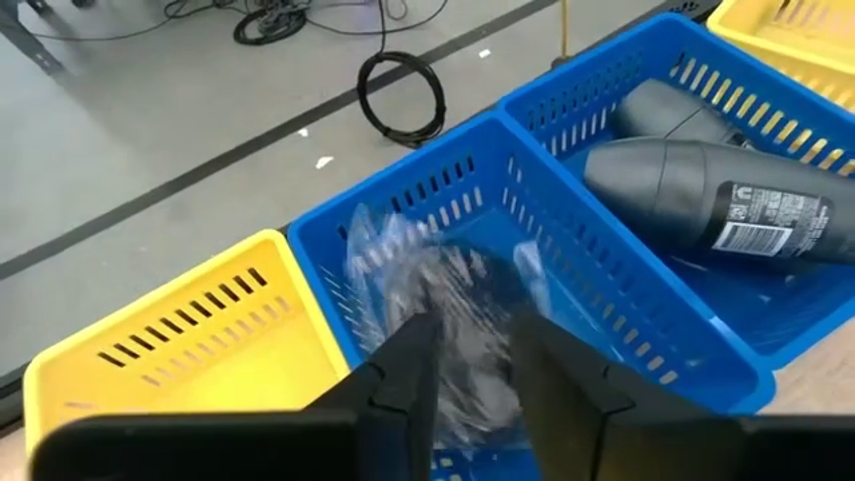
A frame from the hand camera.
What's the distance from my viewpoint to the yellow tray located at (221, 345) in centimetres?
20.9cm
move needed by the fingertips to reach the blue tray located at (794, 127), gripper frame
Answer in centimetres.
right 15.1cm, then up 3.9cm, then forward 10.1cm
Would a move to the left bring the gripper in line with the yellow tray located at (221, 345)? (Y/N)
Y
